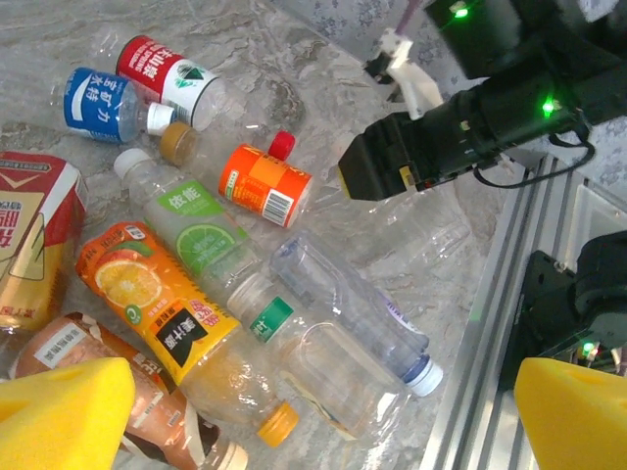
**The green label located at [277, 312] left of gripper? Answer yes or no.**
yes

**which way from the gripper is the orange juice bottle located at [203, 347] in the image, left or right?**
left

